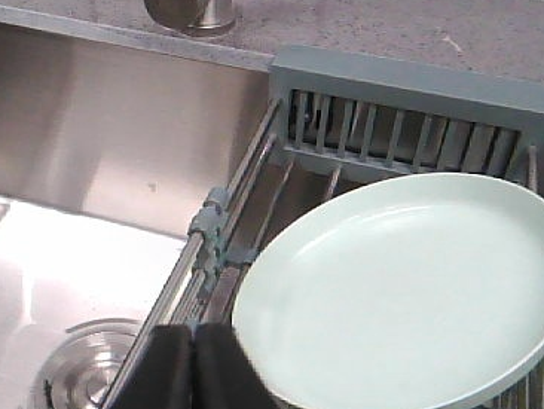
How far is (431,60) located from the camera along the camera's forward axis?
55.2 centimetres

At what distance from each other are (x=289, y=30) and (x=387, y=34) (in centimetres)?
7.5

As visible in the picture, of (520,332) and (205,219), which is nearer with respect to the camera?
(520,332)

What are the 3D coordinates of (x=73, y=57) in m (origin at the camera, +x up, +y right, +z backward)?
(0.121, -0.162, -0.591)

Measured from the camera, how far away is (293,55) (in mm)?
542

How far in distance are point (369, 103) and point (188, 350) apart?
442mm

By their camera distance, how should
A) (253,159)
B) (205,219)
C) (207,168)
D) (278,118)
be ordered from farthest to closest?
(207,168)
(278,118)
(253,159)
(205,219)

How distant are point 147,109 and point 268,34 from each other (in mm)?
116

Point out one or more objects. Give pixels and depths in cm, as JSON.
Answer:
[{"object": "drying rack", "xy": [405, 119], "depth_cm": 53.4}]

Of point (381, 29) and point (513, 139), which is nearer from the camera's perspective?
point (513, 139)

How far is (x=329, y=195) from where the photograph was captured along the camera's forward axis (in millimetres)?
539

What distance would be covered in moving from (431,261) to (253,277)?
0.103 metres

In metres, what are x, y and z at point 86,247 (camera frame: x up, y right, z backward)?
(-0.040, -0.170, -0.664)

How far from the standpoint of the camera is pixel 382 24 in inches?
23.38

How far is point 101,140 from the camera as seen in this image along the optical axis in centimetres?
63.1

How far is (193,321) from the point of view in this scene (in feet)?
1.329

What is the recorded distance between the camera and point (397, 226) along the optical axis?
1.514ft

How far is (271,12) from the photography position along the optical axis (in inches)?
23.64
